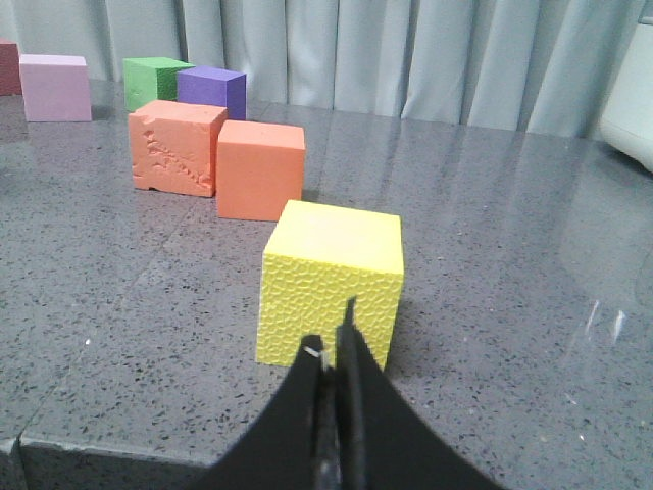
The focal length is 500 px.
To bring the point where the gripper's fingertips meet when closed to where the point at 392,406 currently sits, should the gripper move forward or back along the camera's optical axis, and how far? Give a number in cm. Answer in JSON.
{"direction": "back", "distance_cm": 3.5}

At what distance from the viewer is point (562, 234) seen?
41.7 centimetres

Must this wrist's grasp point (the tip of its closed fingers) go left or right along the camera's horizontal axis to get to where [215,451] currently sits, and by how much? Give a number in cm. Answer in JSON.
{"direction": "left", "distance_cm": 4.4}

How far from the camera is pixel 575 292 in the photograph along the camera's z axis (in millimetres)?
331

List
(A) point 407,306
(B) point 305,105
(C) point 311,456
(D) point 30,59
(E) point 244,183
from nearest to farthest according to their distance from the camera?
(C) point 311,456 < (A) point 407,306 < (E) point 244,183 < (D) point 30,59 < (B) point 305,105

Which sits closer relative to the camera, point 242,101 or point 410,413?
point 410,413

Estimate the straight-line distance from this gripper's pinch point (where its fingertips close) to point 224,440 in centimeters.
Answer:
10.2

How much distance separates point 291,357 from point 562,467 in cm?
12.0

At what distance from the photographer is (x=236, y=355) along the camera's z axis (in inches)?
9.48

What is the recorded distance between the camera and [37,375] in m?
0.217

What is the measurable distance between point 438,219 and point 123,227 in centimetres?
24.3

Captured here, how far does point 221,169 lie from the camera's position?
358 millimetres

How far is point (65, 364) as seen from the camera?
22.4cm

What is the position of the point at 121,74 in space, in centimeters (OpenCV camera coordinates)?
(-29.8, -23.5, 74.9)

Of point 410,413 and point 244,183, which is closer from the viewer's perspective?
point 410,413

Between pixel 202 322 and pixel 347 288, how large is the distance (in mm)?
90

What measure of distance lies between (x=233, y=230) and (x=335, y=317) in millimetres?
159

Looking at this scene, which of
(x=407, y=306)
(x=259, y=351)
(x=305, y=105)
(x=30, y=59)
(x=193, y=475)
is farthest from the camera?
(x=305, y=105)

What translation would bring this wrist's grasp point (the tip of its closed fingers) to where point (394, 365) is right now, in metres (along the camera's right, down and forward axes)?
(0.032, 0.033, 0.129)

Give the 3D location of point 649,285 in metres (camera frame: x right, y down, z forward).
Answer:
(0.226, 0.036, 0.351)

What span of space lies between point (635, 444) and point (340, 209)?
0.549 ft

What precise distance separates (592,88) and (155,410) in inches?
29.21

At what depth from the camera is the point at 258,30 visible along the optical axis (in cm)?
70.9

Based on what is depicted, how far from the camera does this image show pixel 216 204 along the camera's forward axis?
39.6 centimetres

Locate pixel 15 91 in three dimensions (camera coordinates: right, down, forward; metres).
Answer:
(-0.377, -0.174, 0.622)

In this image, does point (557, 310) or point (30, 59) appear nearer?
point (557, 310)

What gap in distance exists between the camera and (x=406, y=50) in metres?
0.718
